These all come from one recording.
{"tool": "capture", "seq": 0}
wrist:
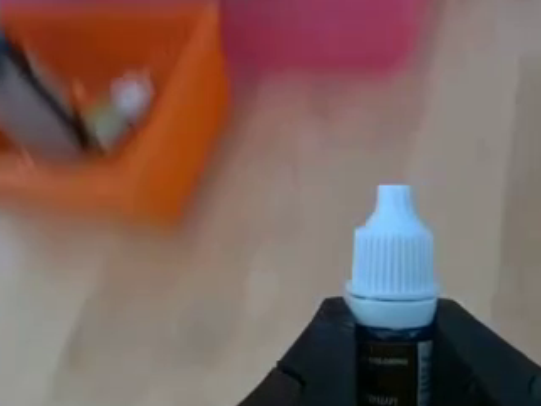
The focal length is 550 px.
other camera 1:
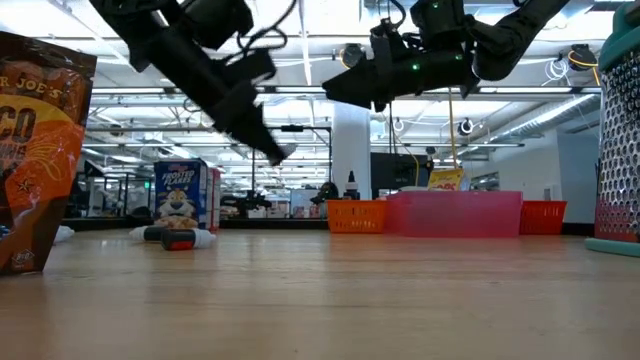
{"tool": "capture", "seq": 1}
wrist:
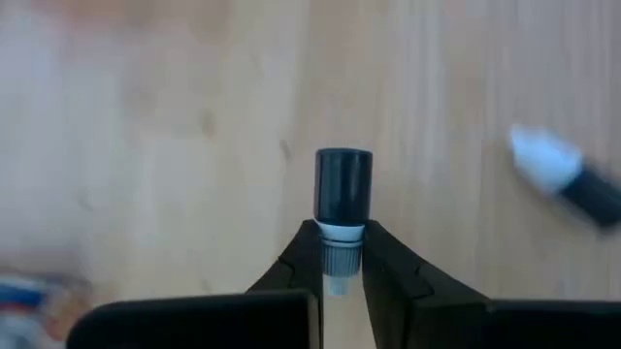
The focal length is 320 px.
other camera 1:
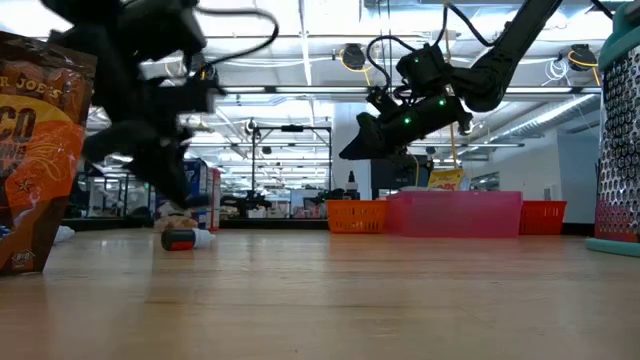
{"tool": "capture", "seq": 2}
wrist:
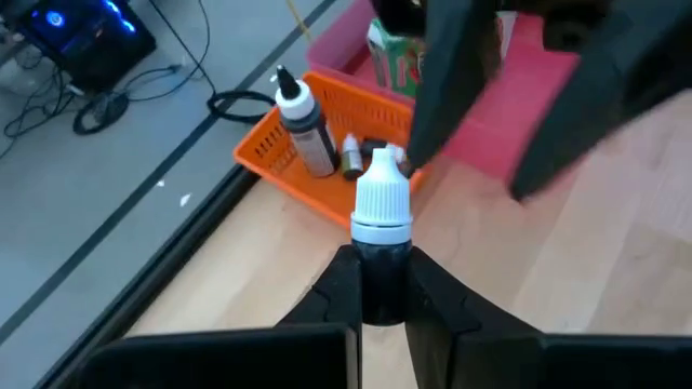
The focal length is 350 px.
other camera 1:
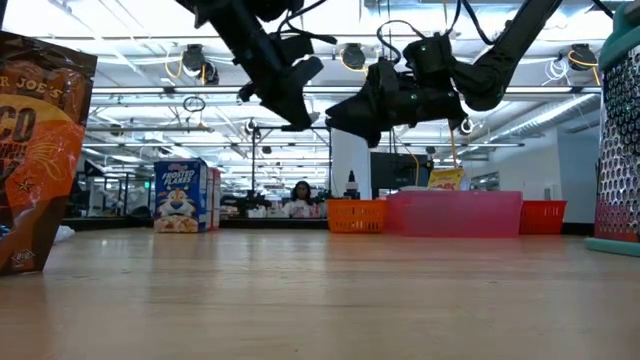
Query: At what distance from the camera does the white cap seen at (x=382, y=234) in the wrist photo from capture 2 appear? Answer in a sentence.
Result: Relative to the camera, the white cap seen at (x=382, y=234) in the wrist photo from capture 2 sits at a depth of 92 millimetres.
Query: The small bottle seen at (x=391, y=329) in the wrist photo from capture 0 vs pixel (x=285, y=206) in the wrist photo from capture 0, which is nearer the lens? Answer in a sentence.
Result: Weighing the small bottle seen at (x=391, y=329) in the wrist photo from capture 0 against pixel (x=285, y=206) in the wrist photo from capture 0 for camera distance, the nearer is the small bottle seen at (x=391, y=329) in the wrist photo from capture 0.
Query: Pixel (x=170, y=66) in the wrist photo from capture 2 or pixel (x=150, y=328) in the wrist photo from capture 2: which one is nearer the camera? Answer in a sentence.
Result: Comparing how far pixel (x=170, y=66) in the wrist photo from capture 2 and pixel (x=150, y=328) in the wrist photo from capture 2 are from the camera, the nearer is pixel (x=150, y=328) in the wrist photo from capture 2.
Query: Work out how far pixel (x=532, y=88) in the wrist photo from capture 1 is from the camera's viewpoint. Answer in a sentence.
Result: The z-distance from the camera to pixel (x=532, y=88) in the wrist photo from capture 1 is 138 millimetres.
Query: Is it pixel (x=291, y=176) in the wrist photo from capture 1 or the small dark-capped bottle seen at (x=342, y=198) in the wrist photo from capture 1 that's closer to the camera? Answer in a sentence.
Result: Between pixel (x=291, y=176) in the wrist photo from capture 1 and the small dark-capped bottle seen at (x=342, y=198) in the wrist photo from capture 1, the one closer to the camera is the small dark-capped bottle seen at (x=342, y=198) in the wrist photo from capture 1.
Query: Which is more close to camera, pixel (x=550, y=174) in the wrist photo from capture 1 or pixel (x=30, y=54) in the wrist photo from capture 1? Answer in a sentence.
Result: Between pixel (x=550, y=174) in the wrist photo from capture 1 and pixel (x=30, y=54) in the wrist photo from capture 1, the one closer to the camera is pixel (x=550, y=174) in the wrist photo from capture 1.
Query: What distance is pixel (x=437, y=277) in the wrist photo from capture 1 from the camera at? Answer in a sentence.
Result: Along the camera's viewing axis, pixel (x=437, y=277) in the wrist photo from capture 1 is 67 millimetres out.
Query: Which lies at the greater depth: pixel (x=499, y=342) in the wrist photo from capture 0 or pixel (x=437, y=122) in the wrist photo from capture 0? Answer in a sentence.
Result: Between pixel (x=499, y=342) in the wrist photo from capture 0 and pixel (x=437, y=122) in the wrist photo from capture 0, the greater distance from the camera belongs to pixel (x=437, y=122) in the wrist photo from capture 0.
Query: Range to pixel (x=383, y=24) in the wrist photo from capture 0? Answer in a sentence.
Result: The distance from the camera to pixel (x=383, y=24) in the wrist photo from capture 0 is 270 millimetres.
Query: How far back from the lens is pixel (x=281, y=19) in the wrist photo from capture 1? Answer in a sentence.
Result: In camera coordinates, pixel (x=281, y=19) in the wrist photo from capture 1 has a depth of 177 millimetres.
